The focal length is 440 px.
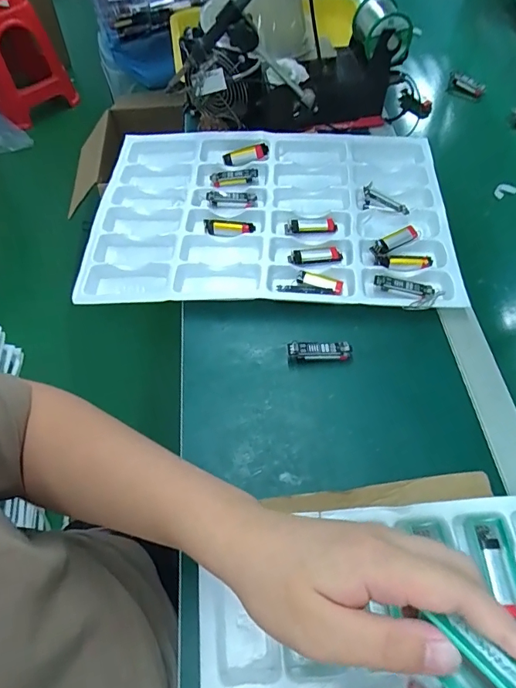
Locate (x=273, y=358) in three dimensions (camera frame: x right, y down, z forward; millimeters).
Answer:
(17, 16, 488)

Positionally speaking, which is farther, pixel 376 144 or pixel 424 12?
pixel 424 12

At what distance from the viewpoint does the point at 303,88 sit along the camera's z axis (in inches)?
26.49

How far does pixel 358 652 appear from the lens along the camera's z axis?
0.669ft

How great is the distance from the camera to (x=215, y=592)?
0.352 m

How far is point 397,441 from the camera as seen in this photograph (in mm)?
426

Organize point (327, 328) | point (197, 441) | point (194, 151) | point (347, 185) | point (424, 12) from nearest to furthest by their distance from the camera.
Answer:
point (197, 441), point (327, 328), point (347, 185), point (194, 151), point (424, 12)

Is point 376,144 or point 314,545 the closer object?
point 314,545

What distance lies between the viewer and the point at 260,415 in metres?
0.451

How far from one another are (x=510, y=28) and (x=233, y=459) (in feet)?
4.080

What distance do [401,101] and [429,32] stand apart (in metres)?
0.913

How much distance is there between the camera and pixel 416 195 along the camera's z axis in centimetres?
61.7

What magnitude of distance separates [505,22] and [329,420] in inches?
45.61

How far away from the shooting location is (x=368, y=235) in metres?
0.574

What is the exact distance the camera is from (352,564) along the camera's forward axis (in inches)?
8.54

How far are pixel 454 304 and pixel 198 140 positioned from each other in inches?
17.84

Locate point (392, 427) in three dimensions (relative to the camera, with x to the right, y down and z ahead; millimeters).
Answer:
(133, 83, 434)

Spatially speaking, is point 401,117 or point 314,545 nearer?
point 314,545

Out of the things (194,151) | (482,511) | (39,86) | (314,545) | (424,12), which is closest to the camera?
(314,545)

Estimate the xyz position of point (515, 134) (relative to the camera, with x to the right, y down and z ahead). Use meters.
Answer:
(0.421, -0.342, 0.718)

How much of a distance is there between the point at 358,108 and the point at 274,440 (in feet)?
1.874

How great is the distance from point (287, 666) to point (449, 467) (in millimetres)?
215

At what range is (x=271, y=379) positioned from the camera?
0.474m
